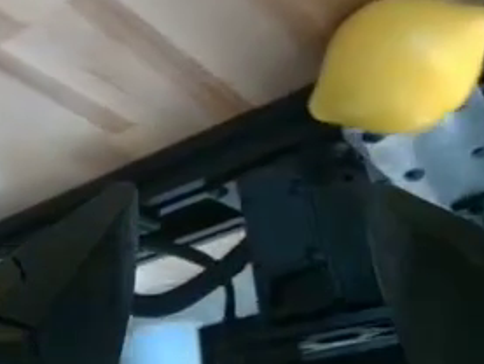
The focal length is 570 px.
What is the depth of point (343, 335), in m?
0.198
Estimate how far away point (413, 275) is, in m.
0.089
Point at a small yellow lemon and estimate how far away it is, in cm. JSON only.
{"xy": [409, 44], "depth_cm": 16.5}
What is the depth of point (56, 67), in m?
0.195
